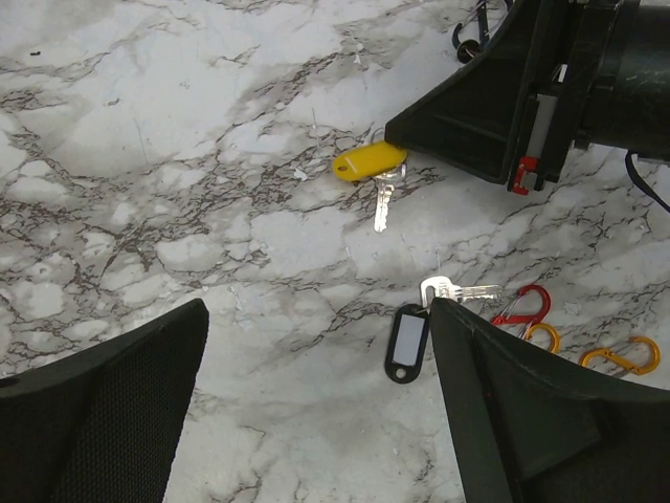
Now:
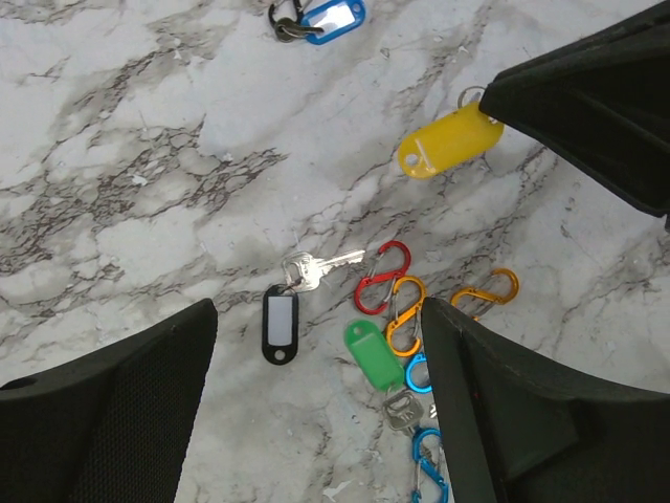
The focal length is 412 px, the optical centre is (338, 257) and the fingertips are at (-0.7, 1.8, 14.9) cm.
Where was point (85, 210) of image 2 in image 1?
[246, 193]
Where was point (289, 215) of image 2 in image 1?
[436, 237]
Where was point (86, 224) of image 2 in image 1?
[244, 208]
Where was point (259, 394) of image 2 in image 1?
[373, 407]
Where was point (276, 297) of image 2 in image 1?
[409, 316]
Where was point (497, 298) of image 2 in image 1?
[634, 366]
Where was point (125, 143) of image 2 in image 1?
[293, 136]
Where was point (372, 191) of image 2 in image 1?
[522, 229]
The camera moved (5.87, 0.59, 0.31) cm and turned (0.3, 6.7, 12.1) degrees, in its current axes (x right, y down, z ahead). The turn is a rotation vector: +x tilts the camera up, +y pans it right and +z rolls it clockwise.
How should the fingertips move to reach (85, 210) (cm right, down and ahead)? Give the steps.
In image 1: (246, 193)
Lens distortion: small
Without the rotation = (246, 193) rotated by (-0.3, -6.7, -12.1) degrees = (183, 220)
Shift in x = 183 - 85 = 98 px
Pixels from centre = 183 - 338 = -155 px
Depth = (focal length × move right - pixels from centre × move ahead) / shift = (412 × 5.87 - (-155) × 0.31) / 98 = (2418.44 - (-48.05)) / 98 = 2466.49 / 98 = 25.2 cm
Right of the camera ≈ -15.7 cm
Down from the camera ≈ -2.9 cm
From the fingertips = (right, down, depth) - fingertips = (-15.7, -2.9, 25.2) - (-0.7, 1.8, 14.9) = (-15.0, -4.7, 10.3) cm
Between the fingers? no
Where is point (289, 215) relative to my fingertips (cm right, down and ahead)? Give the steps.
In image 1: (436, 237)
Lens distortion: small
Without the rotation = (436, 237) rotated by (-0.3, -6.7, -12.1) degrees = (381, 225)
Shift in x = 381 - 289 = 92 px
Pixels from centre = 381 - 338 = 43 px
Depth = (focal length × move right - pixels from centre × move ahead) / shift = (412 × 5.87 - 43 × 0.31) / 92 = (2418.44 - 13.33) / 92 = 2405.11 / 92 = 26.1 cm
Right of the camera = (x - centre x) × depth / focal length = (289 - 338) × 26.1 / 412 = -3.1 cm
Down from the camera = (y - centre y) × depth / focal length = (215 - 257) × 26.1 / 412 = -2.7 cm
From the fingertips = (right, down, depth) - fingertips = (-3.1, -2.7, 26.1) - (-0.7, 1.8, 14.9) = (-2.4, -4.5, 11.2) cm
Between the fingers? no
